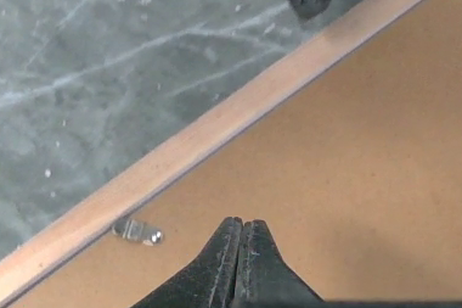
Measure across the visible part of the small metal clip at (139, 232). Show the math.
Physical span ≈ 2.3 cm
Endpoints: (114, 223), (161, 240)
Span in pixels = √((161 − 114)² + (240 − 223)²) = 50 px
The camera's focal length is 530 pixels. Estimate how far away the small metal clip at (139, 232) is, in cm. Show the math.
Depth = focal length × physical span / span in pixels = 530 × 2.3 / 50 = 24.4 cm
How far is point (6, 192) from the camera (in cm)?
25.4
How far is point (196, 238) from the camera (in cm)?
22.9
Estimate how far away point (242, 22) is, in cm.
27.1
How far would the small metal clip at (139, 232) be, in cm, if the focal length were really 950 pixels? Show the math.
Depth = focal length × physical span / span in pixels = 950 × 2.3 / 50 = 43.7 cm
